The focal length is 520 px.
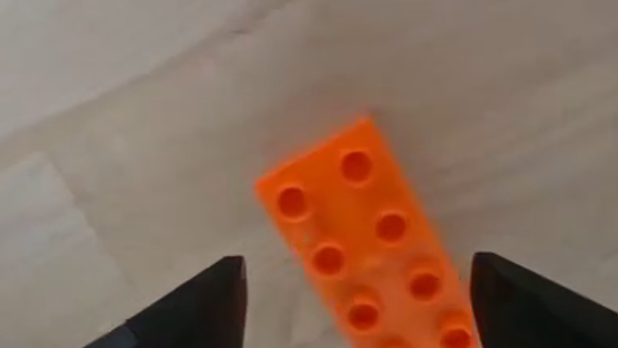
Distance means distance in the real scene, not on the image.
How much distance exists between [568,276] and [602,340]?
81 mm

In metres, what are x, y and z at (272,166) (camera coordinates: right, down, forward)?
(-0.010, -0.002, 0.137)

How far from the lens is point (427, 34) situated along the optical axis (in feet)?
0.418

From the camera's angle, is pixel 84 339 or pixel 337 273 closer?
pixel 337 273

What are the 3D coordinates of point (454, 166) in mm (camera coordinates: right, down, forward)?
(38, -2, 135)

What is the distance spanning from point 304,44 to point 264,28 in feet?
0.035

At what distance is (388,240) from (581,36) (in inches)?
2.69

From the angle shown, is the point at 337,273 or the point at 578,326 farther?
the point at 337,273

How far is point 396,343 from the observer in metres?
0.124

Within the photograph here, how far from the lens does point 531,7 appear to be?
0.125 m

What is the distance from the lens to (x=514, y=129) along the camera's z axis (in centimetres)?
13.2

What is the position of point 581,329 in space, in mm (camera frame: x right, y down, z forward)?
(36, 21, 69)

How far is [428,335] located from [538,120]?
2.37 inches

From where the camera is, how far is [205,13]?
0.424 ft

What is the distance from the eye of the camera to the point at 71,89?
135mm

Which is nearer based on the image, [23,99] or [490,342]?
[490,342]

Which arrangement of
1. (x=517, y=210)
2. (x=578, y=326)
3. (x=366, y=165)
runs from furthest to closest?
(x=517, y=210) → (x=366, y=165) → (x=578, y=326)

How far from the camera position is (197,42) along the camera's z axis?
0.131 metres

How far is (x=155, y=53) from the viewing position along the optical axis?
0.433 feet

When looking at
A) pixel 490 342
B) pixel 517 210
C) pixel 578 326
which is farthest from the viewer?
pixel 517 210

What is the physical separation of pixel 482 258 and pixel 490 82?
0.164 feet

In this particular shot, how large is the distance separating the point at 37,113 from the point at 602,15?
144 millimetres

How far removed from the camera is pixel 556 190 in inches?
5.29
